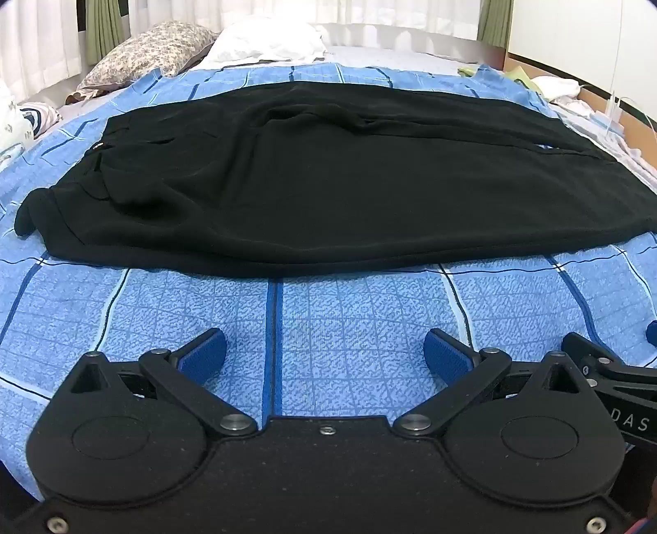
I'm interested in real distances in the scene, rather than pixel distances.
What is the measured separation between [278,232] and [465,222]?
132mm

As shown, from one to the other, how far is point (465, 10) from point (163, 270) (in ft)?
6.342

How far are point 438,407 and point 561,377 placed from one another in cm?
4.7

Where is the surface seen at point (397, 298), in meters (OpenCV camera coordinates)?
(0.038, 0.022, 0.163)

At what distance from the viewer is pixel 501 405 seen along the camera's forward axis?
0.191 feet

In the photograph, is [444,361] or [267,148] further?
[267,148]

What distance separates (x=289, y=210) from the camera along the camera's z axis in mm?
213

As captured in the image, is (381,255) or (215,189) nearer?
(381,255)

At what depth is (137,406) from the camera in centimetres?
5.6

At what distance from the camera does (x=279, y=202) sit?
220 millimetres

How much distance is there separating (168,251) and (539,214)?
0.944 ft

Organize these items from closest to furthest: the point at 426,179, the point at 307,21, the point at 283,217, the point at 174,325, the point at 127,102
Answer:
1. the point at 174,325
2. the point at 283,217
3. the point at 426,179
4. the point at 127,102
5. the point at 307,21

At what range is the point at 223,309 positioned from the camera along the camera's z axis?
0.152 meters

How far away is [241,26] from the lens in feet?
2.825

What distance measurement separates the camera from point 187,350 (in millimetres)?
99

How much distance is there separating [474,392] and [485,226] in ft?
0.536

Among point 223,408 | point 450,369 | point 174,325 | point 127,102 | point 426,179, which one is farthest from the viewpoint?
point 127,102

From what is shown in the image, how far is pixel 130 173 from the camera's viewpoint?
0.745ft

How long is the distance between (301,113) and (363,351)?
0.922 ft

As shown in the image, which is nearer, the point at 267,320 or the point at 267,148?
the point at 267,320

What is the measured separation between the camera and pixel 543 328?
147 mm

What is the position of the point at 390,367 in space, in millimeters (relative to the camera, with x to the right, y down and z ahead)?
(29, 51, 133)

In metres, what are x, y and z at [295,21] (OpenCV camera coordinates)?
(-0.129, -0.948, 0.964)
